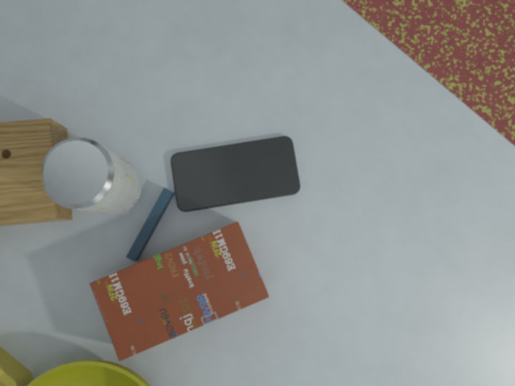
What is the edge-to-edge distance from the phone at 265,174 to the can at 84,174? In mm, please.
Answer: around 36 millimetres
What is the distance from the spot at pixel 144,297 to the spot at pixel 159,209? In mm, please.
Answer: around 101 millimetres
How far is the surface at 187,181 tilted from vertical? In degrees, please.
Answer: around 90 degrees
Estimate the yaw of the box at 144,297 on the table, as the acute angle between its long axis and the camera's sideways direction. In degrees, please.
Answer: around 23 degrees
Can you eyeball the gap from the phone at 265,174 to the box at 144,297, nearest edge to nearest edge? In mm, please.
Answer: around 22 millimetres
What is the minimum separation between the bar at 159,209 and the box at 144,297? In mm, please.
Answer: around 4 millimetres
